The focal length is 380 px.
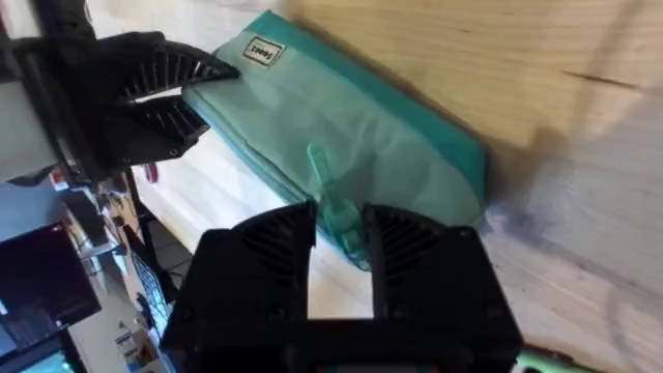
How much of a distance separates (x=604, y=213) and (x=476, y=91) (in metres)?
0.092

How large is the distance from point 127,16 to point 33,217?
2.989 metres

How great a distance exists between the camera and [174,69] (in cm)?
26.2

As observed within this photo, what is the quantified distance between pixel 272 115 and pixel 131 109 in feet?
0.366

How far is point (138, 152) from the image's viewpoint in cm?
27.3

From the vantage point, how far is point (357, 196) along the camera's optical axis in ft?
0.683

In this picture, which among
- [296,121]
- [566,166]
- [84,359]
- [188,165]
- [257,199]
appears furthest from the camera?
[84,359]

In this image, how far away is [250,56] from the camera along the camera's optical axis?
275 millimetres

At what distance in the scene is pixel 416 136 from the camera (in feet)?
0.705

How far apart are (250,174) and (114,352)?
9.579 feet

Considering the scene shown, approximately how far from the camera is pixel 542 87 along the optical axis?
7.61 inches

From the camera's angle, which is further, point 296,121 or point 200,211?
point 200,211

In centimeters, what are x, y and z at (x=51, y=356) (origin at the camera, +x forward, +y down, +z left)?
(275.5, 128.0, 207.2)

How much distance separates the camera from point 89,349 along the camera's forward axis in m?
2.668

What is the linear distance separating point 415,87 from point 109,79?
0.204 m

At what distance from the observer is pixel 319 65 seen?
250 mm

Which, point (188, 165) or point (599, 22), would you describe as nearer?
point (599, 22)

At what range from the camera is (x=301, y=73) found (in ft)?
0.820

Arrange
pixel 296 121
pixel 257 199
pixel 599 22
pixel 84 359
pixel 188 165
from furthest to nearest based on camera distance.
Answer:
pixel 84 359 → pixel 188 165 → pixel 257 199 → pixel 296 121 → pixel 599 22

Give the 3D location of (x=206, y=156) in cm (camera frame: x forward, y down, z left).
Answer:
(52.9, -3.4, 18.0)

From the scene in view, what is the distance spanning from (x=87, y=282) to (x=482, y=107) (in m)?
2.402

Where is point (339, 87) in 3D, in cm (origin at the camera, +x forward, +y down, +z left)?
(23.8, -5.9, -0.2)

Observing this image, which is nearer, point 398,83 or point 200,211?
point 398,83
